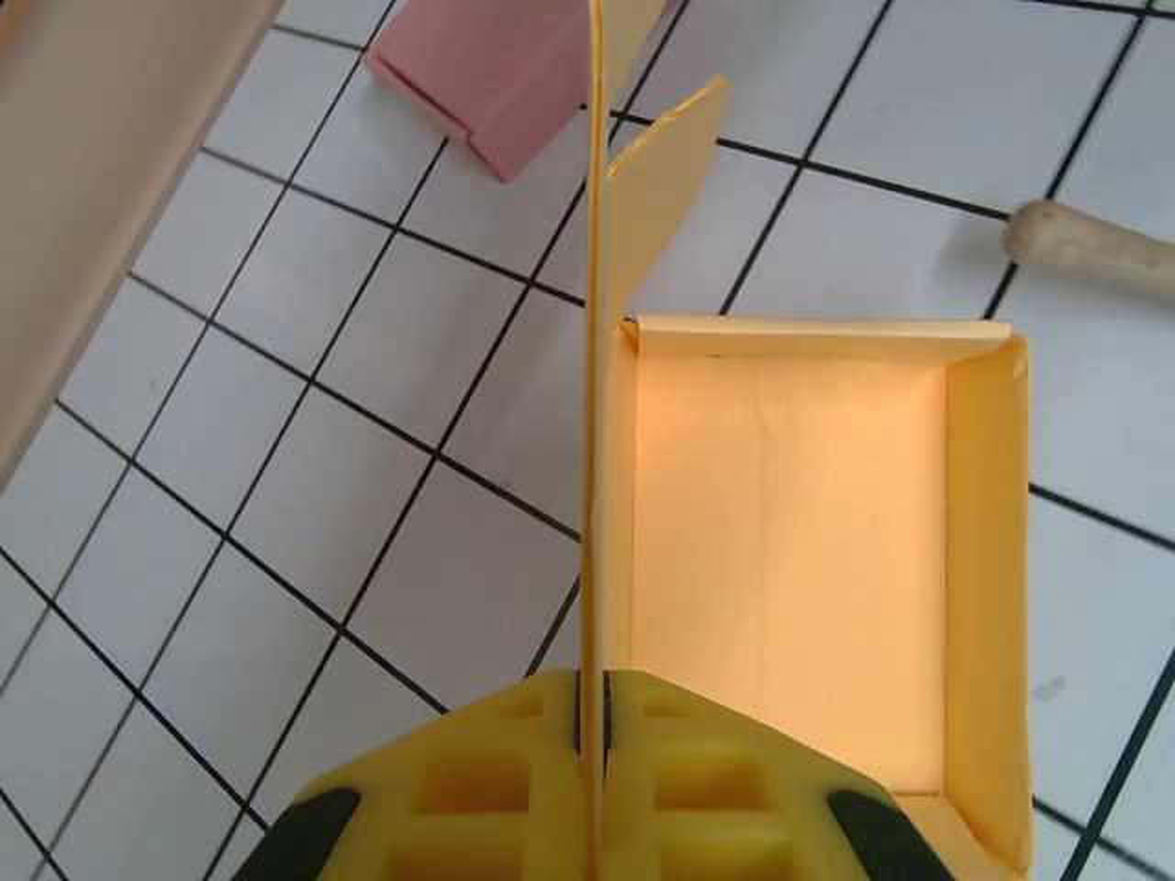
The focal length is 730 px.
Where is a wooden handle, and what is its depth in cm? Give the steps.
Position in the image: (1095, 250)
Edges: (1085, 280), (1099, 219)
Span in pixels = sqrt((1099 - 1085)**2 + (280 - 219)**2) = 63 px
Physical span ~ 2.0 cm
Distance = focal length * physical span / span in pixels = 730 * 2.0 / 63 = 23.2 cm
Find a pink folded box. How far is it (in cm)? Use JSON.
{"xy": [492, 78], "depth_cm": 35.9}
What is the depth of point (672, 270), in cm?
34.3
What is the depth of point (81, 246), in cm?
49.7
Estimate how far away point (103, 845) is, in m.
0.386
